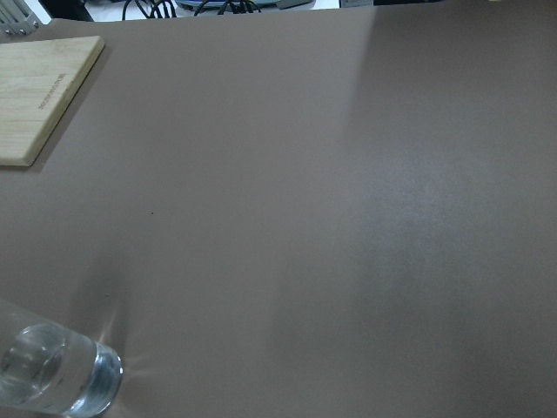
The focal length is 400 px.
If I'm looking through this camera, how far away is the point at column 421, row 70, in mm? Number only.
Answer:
455
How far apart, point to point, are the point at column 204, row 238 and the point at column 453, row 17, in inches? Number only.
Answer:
15.7
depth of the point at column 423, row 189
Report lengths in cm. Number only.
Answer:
37.8
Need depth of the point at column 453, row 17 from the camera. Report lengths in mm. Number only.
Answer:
490
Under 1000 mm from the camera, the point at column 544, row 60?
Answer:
yes
